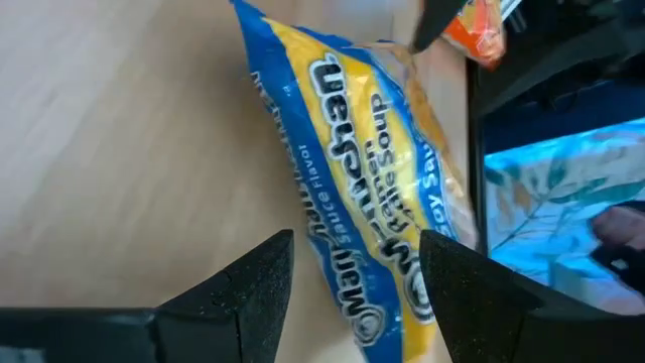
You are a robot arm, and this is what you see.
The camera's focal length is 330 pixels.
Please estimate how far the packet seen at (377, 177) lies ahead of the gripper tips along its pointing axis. 0.6 inches
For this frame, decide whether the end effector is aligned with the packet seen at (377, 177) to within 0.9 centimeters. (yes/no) No
